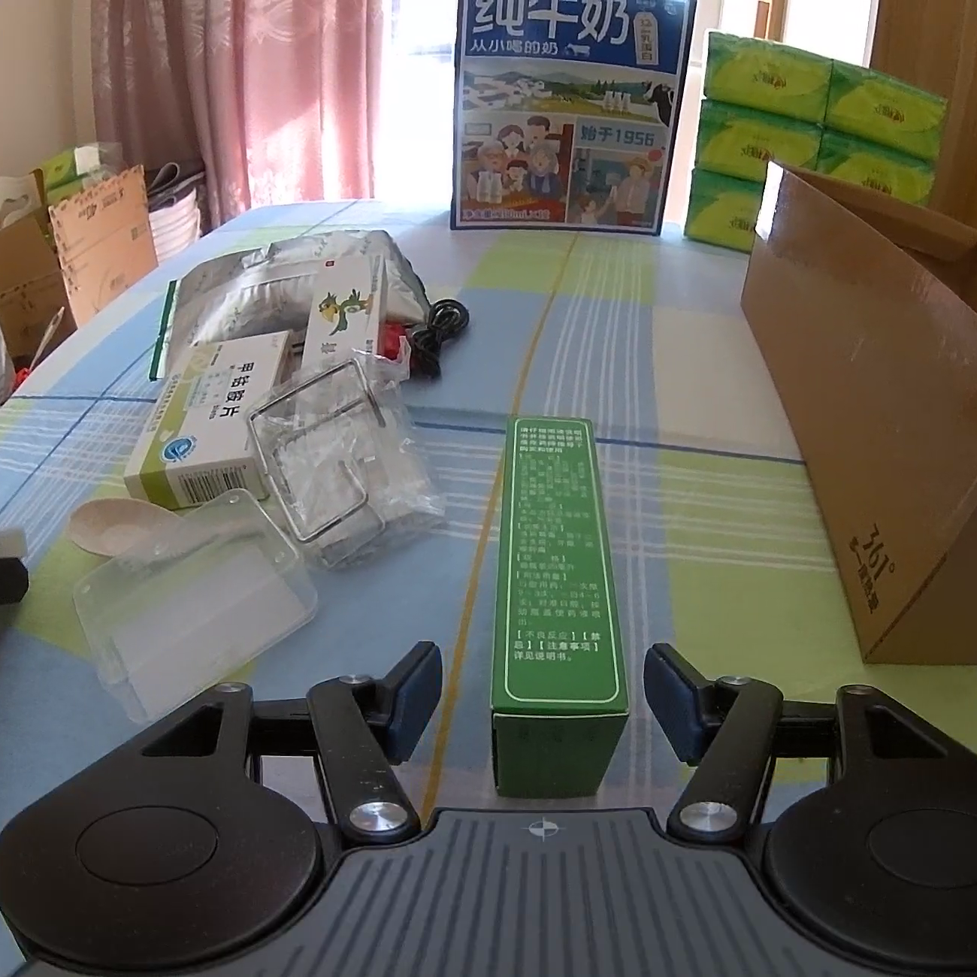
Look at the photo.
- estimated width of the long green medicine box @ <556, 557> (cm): 3
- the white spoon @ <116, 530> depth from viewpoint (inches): 8
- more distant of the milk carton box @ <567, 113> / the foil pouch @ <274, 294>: milk carton box
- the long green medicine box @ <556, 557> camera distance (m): 0.13
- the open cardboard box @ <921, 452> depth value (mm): 164
